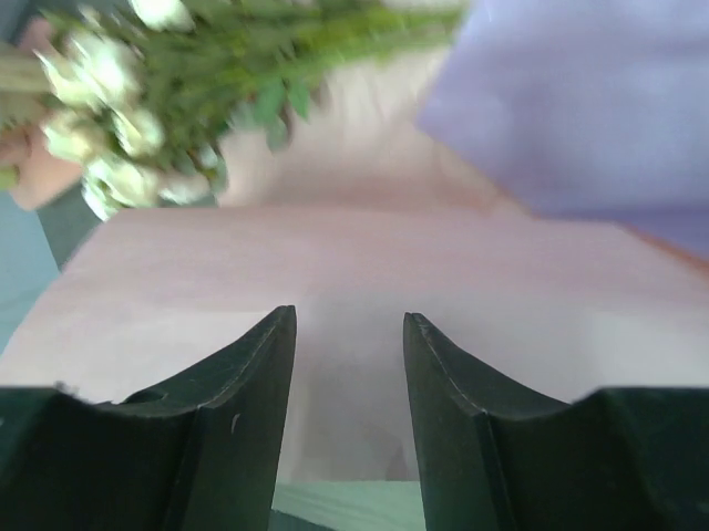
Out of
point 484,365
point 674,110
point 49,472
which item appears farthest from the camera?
point 674,110

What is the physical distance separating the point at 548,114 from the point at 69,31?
1.079 feet

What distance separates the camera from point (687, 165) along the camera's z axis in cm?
20.5

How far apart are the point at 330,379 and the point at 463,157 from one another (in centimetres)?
17.2

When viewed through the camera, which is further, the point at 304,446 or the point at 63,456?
the point at 304,446

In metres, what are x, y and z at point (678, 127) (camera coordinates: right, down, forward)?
(0.153, -0.065, 0.203)

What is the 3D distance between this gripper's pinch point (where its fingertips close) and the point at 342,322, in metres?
0.023

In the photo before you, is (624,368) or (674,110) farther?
(674,110)

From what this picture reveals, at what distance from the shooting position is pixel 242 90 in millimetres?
319

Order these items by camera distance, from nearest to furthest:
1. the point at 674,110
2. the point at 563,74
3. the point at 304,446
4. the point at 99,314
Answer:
the point at 304,446 < the point at 99,314 < the point at 674,110 < the point at 563,74

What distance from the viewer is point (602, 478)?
3.6 centimetres

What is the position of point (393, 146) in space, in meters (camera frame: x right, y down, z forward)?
(0.025, -0.080, 0.292)

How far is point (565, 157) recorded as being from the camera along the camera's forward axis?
0.234 m

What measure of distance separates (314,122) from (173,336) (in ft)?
0.683

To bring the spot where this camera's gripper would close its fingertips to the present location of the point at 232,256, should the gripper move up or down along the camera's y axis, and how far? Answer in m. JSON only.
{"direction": "up", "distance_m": 0.022}

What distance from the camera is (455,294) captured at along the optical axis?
17.7 centimetres

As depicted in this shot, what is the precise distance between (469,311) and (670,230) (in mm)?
126

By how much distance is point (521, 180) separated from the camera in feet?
0.826

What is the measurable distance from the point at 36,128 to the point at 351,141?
50.5cm

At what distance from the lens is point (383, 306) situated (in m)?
0.176

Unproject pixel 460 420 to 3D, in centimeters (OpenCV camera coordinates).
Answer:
(1.7, 2.5, 6.9)

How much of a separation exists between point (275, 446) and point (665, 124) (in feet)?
0.737

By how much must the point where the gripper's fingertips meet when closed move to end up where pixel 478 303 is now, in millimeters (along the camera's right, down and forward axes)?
(51, -3, 24)

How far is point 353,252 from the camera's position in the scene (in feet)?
0.653

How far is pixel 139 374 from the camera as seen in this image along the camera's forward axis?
162 millimetres

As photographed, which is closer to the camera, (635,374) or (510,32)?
(635,374)

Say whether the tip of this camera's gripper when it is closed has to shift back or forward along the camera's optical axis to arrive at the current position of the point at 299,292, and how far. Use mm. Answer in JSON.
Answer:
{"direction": "forward", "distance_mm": 33}
